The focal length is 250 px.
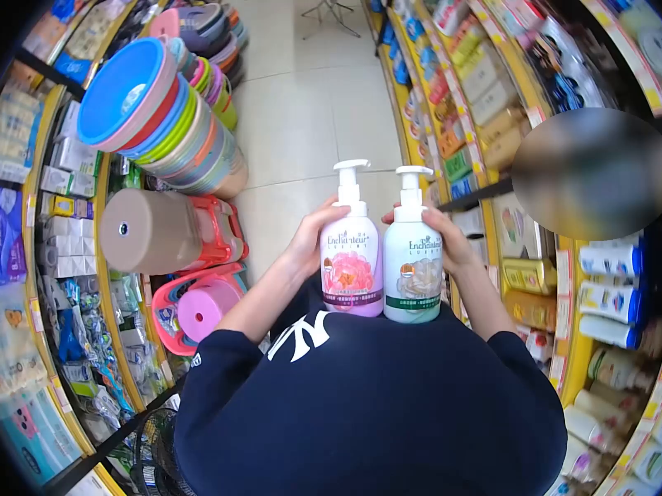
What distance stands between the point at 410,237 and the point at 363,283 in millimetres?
78

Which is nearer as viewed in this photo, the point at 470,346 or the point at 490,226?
the point at 470,346

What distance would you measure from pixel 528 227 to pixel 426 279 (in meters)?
0.383

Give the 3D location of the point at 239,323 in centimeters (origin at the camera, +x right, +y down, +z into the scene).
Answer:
(-12.6, 10.2, 32.1)

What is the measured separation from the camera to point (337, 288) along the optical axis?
0.979 feet

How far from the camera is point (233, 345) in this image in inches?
11.99

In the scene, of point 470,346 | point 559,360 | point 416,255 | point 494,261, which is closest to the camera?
point 470,346

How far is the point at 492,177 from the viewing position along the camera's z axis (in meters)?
0.564

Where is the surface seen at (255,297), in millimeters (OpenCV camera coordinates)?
(-101, 65, 322)

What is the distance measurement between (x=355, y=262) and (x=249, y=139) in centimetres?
138.2

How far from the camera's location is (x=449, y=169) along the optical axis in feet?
2.670

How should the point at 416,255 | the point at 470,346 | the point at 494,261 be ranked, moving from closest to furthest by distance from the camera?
the point at 470,346, the point at 416,255, the point at 494,261

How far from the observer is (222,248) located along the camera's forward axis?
1.033 metres

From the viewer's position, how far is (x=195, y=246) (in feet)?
2.566

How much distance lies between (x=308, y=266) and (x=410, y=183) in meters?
0.169

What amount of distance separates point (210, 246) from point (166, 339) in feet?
1.438

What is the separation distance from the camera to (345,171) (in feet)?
1.046

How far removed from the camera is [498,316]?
11.78 inches

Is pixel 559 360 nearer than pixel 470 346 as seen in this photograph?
No

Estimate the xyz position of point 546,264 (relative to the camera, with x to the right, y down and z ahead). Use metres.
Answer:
(0.472, 0.033, 0.407)

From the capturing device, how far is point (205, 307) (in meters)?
0.852

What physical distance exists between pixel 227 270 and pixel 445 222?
1080mm

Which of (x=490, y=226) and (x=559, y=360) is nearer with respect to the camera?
(x=559, y=360)
